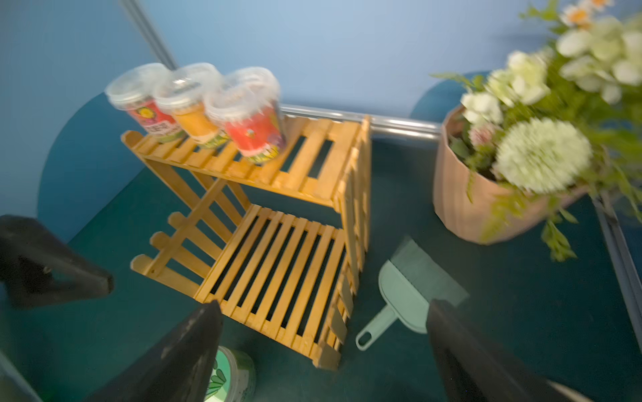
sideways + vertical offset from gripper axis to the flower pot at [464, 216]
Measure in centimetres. 24.1 centimetres right / 12.4 centimetres down
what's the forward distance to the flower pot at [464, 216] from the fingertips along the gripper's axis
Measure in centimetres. About 26.2 centimetres
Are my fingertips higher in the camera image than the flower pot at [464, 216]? No
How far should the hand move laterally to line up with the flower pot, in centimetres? 24.1 centimetres right
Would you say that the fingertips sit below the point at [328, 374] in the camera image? No
